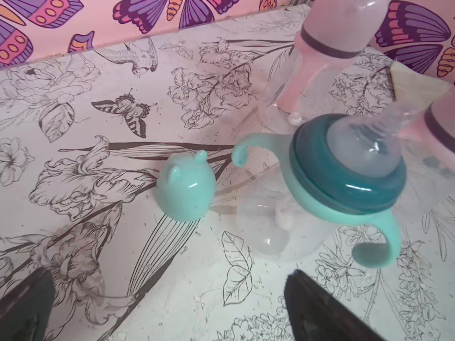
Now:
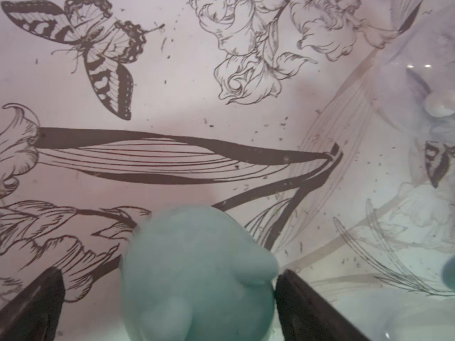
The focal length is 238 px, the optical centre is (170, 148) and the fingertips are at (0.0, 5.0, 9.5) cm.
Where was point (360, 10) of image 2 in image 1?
[251, 87]
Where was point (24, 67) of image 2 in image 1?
[102, 123]
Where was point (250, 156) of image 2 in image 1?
[201, 148]
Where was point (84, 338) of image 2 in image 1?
[133, 215]
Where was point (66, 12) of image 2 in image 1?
[116, 103]
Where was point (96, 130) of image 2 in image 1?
[132, 142]
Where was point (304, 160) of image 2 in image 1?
[228, 148]
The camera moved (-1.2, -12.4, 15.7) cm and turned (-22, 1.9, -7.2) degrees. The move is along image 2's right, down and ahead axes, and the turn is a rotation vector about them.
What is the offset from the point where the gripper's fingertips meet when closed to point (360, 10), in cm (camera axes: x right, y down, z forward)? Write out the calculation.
Same point in image 1: (251, 87)
Lens distortion: small
Corrected for the turn = (251, 87) rotated by (22, -1.9, 7.2) degrees = (271, -12)
Shift in x = 271 - 360 = -89 px
Pixels from centre = 271 - 170 = 101 px
Depth = (focal length * move right - pixels from centre * move ahead) / shift = (238 * (-1.2) - 101 * 15.7) / (-89) = (-285.6 - 1585.7) / (-89) = -1871.3 / (-89) = 21.0 cm
Right of the camera ~ 16.9 cm
Down from the camera ~ -11.4 cm
From the fingertips = (right, down, depth) - fingertips = (16.9, -11.4, 21.0) - (0.0, 5.0, 9.5) = (16.9, -16.4, 11.5) cm
If I closed now, would that point be between the fingertips? no
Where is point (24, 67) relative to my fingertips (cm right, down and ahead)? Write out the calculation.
Same point in image 1: (102, 123)
Lens distortion: small
Corrected for the turn = (102, 123) rotated by (22, -1.9, 7.2) degrees = (94, 10)
Shift in x = 94 - 24 = 70 px
Pixels from centre = 94 - 170 = -76 px
Depth = (focal length * move right - pixels from centre * move ahead) / shift = (238 * (-1.2) - (-76) * 15.7) / 70 = (-285.6 - (-1193.2)) / 70 = 907.6 / 70 = 13.0 cm
Right of the camera ~ -8.0 cm
Down from the camera ~ -4.1 cm
From the fingertips = (right, down, depth) - fingertips = (-8.0, -4.1, 13.0) - (0.0, 5.0, 9.5) = (-8.0, -9.1, 3.5) cm
If I closed now, would that point be between the fingertips? no
